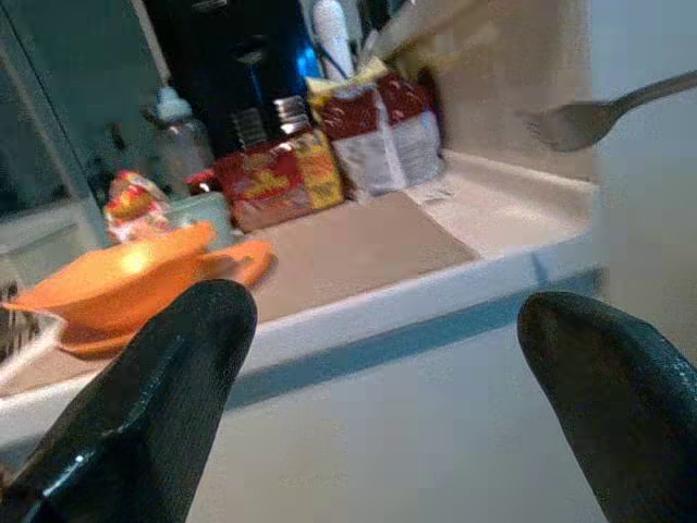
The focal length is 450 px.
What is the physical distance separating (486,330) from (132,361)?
271 millimetres

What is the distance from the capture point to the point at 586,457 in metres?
0.081

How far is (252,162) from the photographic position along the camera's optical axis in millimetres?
602

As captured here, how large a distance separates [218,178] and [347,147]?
0.187 metres

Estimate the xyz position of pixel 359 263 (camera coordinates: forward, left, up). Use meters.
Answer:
(0.392, -0.006, -0.001)

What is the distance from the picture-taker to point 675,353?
68 millimetres

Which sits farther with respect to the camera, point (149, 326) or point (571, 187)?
point (571, 187)

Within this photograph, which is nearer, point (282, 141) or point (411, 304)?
point (411, 304)

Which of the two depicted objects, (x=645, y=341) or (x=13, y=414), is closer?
(x=645, y=341)

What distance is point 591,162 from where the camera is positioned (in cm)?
27.9

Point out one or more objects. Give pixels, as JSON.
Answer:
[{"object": "bowl", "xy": [121, 283]}, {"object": "fork", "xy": [610, 107]}]

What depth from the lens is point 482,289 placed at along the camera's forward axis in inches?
11.72

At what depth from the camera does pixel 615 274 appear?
0.975ft

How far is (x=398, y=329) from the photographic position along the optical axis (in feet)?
0.986

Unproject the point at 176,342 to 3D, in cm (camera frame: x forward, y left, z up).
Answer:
(6.9, 2.8, -1.3)

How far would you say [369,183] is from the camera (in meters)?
0.603

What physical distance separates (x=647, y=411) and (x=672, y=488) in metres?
0.010

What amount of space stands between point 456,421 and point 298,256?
0.231 metres
